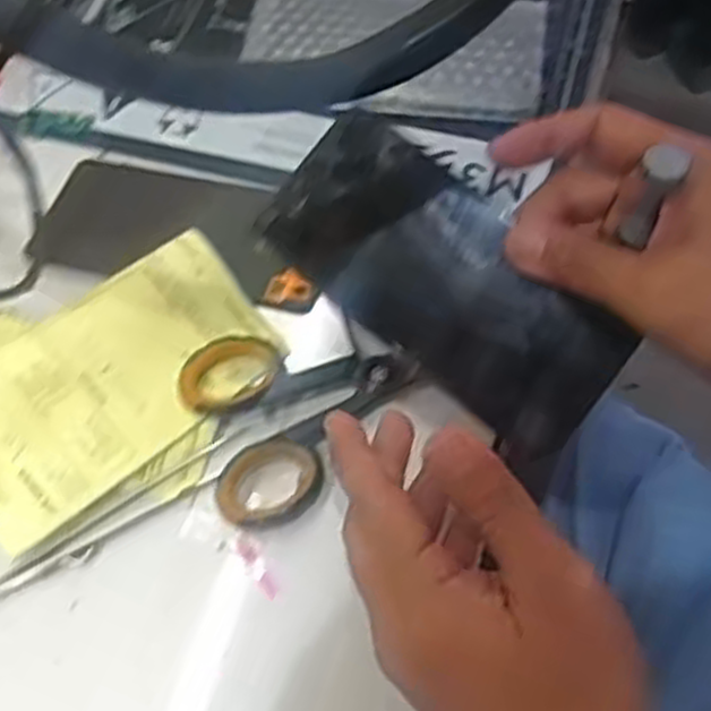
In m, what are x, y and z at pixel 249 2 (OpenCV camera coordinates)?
(-0.063, -0.211, 0.535)

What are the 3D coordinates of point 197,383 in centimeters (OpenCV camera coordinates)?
(-7.0, 1.2, 41.9)

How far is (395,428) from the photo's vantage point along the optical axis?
1.218 feet

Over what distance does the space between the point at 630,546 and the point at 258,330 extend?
0.29 meters

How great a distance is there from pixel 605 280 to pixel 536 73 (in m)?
0.20

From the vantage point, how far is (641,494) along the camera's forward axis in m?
0.57

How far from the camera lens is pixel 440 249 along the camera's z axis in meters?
0.37

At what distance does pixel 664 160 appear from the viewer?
1.038 ft

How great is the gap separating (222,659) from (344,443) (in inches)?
4.55

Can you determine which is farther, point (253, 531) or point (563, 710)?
point (253, 531)

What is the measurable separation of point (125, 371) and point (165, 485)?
0.179 feet

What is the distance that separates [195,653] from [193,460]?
0.08 meters

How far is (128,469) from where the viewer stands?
417 millimetres

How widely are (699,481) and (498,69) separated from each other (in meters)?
0.30

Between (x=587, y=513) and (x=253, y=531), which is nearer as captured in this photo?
(x=253, y=531)

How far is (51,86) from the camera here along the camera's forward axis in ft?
1.74

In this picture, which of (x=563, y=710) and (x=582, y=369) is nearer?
(x=563, y=710)

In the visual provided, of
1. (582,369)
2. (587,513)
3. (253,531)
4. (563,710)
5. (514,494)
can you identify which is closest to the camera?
(563,710)

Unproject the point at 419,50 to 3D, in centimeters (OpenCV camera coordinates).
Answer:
(2.0, -9.5, 27.4)

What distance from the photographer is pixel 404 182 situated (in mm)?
370

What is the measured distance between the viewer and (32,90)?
1.740 feet

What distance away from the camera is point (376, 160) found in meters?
0.37

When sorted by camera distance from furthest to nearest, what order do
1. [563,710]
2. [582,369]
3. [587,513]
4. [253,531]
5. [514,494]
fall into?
[587,513]
[253,531]
[582,369]
[514,494]
[563,710]
